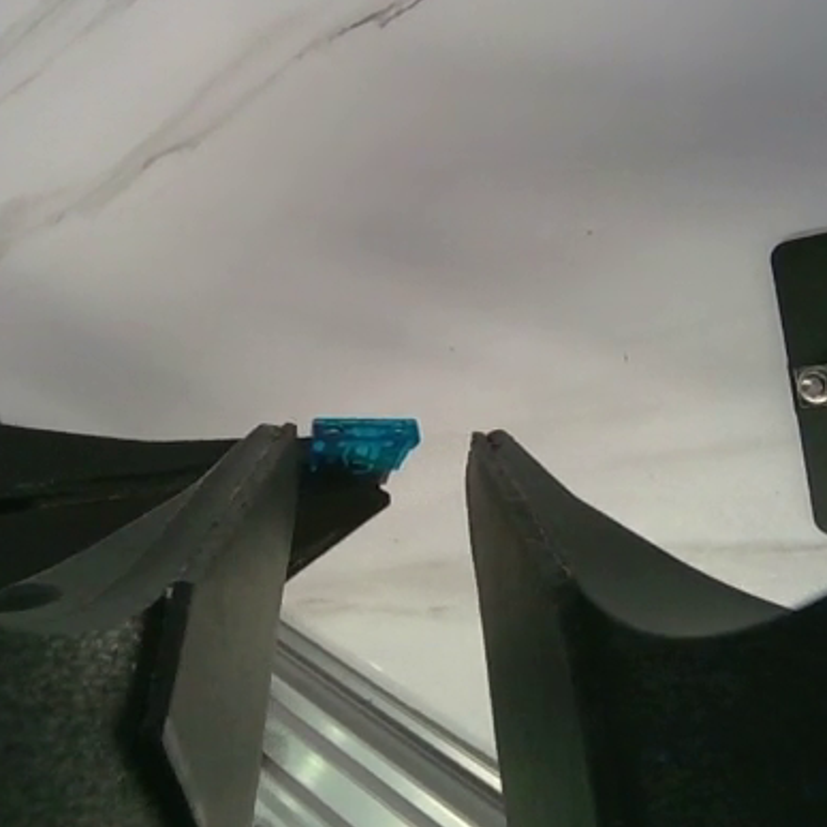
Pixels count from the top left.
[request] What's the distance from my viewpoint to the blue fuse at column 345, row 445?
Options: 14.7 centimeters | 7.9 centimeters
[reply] 14.7 centimeters
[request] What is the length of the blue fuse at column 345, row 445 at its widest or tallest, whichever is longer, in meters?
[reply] 0.018 meters
